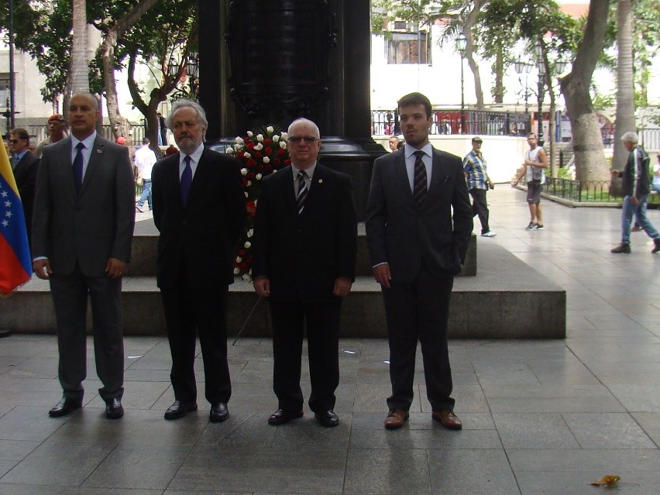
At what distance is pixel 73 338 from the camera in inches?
271

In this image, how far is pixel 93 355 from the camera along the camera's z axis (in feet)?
29.7

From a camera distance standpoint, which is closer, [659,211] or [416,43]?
[659,211]

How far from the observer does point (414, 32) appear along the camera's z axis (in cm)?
6137

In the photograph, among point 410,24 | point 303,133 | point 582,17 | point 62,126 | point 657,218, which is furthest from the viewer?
point 410,24

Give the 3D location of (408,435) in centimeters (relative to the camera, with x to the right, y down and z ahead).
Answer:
(42, 101, 639)

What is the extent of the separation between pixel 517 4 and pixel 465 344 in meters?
35.5

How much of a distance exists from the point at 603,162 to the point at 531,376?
2558 centimetres

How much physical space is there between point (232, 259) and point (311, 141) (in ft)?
2.69

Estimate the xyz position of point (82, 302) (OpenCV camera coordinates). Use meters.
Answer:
(-1.44, 0.32, 6.89)

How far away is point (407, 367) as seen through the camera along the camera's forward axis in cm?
655

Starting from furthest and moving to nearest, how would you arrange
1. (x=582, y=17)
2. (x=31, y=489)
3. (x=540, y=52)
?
1. (x=540, y=52)
2. (x=582, y=17)
3. (x=31, y=489)

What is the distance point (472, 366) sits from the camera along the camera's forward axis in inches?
327

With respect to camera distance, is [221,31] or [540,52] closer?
[221,31]

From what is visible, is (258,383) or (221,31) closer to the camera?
(258,383)

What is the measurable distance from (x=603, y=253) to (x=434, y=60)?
168 ft

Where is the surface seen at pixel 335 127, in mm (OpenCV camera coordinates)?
(44, -1075, 10661)

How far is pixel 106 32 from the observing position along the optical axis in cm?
3160

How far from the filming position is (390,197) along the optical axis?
6478 mm

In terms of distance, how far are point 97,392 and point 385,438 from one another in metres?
2.14

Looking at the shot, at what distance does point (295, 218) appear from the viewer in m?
6.49

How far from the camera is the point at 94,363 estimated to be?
8.62 m

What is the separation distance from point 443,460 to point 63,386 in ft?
7.67
